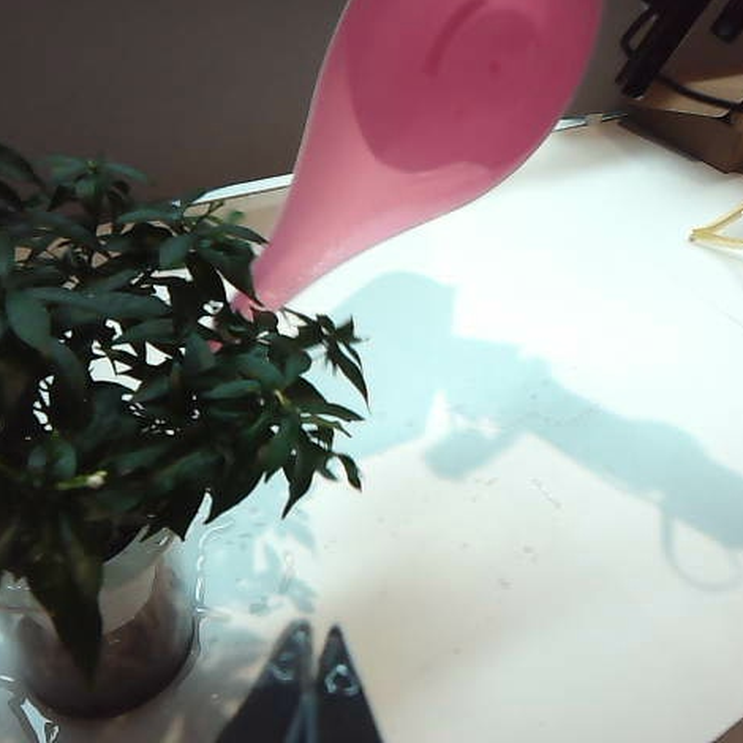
**Question:** Measuring horizontal pixel position from the image's left edge, is the watering can @ (438, 95) farther from that edge than the potted plant @ (76, 381)? Format: JSON
**Answer:** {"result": "yes"}

**Question:** In a coordinate system for this image where y increases upward, would the potted plant @ (76, 381) get a higher y value than the watering can @ (438, 95)? Format: JSON
**Answer:** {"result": "no"}

**Question:** To find the watering can @ (438, 95) in the image after spotting the potted plant @ (76, 381), should I look left or right? Format: JSON
**Answer:** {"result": "right"}

**Question:** Towing the potted plant @ (76, 381) and the watering can @ (438, 95) away from the lens together, is the watering can @ (438, 95) the trailing one? Format: JSON
**Answer:** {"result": "no"}

**Question:** Treated as a south-up map, would the watering can @ (438, 95) lie to the south of the potted plant @ (76, 381)? Format: JSON
**Answer:** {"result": "yes"}

